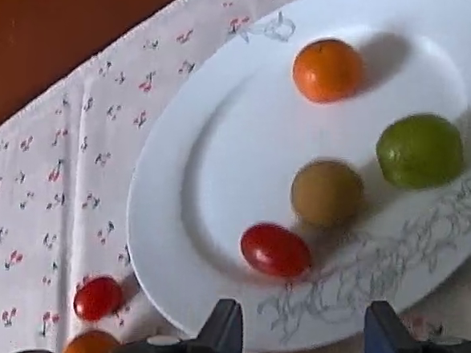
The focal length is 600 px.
1. To describe the white plate at (223, 154) compared to the red tomato at (276, 252) in real life, which word is inaccurate, bigger or smaller?
A: smaller
B: bigger
A
2. If a robot mixed up left and right and fetched what it thought was the left one of the orange at (326, 67) and the green fruit at (419, 151) in this image, which would it bring, the green fruit at (419, 151) or the orange at (326, 67)?
A: the green fruit
B: the orange
A
3. To fill a windowsill from end to end, which would you need a greater number of, the white plate at (223, 154) or the green fruit at (419, 151)?
A: the green fruit
B: the white plate
A
4. Which way, right or left in the image, would the orange at (326, 67) be shoved if the green fruit at (419, 151) were pushed straight into it?
A: left
B: right
A
